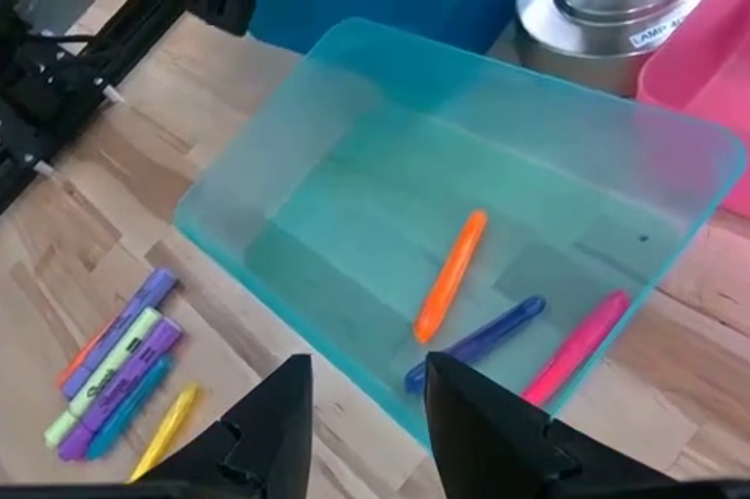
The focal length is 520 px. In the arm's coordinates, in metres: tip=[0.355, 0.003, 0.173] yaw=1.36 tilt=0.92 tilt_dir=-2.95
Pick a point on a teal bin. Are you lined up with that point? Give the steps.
Teal bin: pixel (474, 190)
Going straight down, the gripper lands at: (515, 470)
Offset right in the image ≈ 0.003 m
Offset up in the image ≈ 0.168 m
Image right, in the arm's axes = (cos(yaw), sin(yaw)) = (cos(1.36), sin(1.36)) = (0.209, 0.978)
Image up, in the arm's axes = (-sin(yaw), cos(yaw)) = (-0.978, 0.209)
Move = offset right · image right + offset up · image up = 0.003 · (0.209, 0.978) + 0.168 · (-0.978, 0.209) = (-0.164, 0.038) m
Goal = tip + move = (0.355, 0.003) + (-0.164, 0.038) = (0.191, 0.041) m
Distance to move = √((-0.164)² + 0.038²) = 0.168 m
Lined up (within 0.02 m)? 0.168 ≥ 0.02, so no
